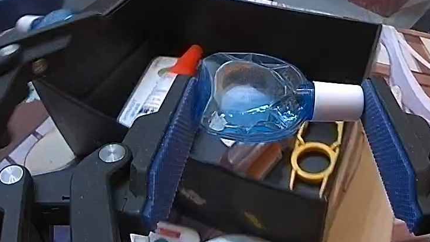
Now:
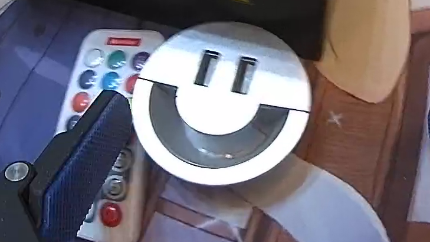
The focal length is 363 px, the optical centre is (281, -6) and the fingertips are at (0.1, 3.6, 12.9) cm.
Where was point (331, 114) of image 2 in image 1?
out of view
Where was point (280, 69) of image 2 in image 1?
out of view
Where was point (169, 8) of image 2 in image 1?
[201, 211]
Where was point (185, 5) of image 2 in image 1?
[213, 211]
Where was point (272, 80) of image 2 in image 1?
out of view
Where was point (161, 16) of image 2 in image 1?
[195, 214]
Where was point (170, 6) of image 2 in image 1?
[202, 210]
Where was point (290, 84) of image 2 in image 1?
out of view
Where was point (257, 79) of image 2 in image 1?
out of view
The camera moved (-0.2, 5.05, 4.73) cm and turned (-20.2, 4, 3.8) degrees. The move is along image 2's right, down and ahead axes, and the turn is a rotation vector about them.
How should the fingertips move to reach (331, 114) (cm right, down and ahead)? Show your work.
In image 1: out of view, so can't triangulate
Estimated depth: about 12.5 cm
Right of the camera: about 1.8 cm
Down from the camera: about 4.3 cm
From the fingertips = (right, down, depth) - fingertips = (1.8, 4.3, 12.5) - (0.1, 3.6, 12.9) = (1.7, 0.7, -0.4) cm
If I closed now, would that point be between the fingertips? yes
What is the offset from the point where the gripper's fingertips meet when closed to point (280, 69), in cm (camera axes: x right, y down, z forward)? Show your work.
In image 1: out of view, so can't triangulate
Estimated depth: about 11.8 cm
Right of the camera = (x - centre x) * depth / focal length = (280 - 281) * 11.8 / 363 = 0.0 cm
Down from the camera = (y - centre y) * depth / focal length = (69 - (-6)) * 11.8 / 363 = 2.4 cm
From the fingertips = (right, down, depth) - fingertips = (0.0, 2.4, 11.8) - (0.1, 3.6, 12.9) = (-0.1, -1.2, -1.1) cm
If I closed now, would that point be between the fingertips? maybe
